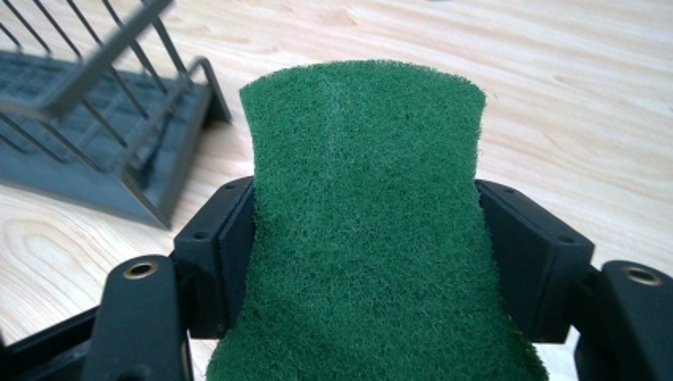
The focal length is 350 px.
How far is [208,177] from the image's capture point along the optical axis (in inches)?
9.09

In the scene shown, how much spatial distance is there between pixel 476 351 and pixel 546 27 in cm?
31.9

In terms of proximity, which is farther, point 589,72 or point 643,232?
point 589,72

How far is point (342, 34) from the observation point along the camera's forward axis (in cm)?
30.5

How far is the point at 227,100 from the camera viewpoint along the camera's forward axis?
0.269m

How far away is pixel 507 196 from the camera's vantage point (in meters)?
0.088

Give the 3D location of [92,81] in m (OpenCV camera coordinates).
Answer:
(-0.100, -0.045, 0.141)

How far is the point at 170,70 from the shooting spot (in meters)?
0.293

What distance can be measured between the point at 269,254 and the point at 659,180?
0.254 m

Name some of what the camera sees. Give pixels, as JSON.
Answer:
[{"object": "basket", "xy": [97, 119]}]

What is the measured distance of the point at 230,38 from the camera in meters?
0.312

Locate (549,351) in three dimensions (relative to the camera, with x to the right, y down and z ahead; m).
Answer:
(0.107, 0.080, 0.170)

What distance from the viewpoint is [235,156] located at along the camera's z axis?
0.239 m

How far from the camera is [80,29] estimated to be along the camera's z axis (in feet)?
1.109

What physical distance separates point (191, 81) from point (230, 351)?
193 mm

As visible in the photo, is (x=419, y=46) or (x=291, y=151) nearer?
(x=291, y=151)

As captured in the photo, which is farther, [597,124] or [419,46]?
[419,46]

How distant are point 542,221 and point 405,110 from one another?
4.1cm
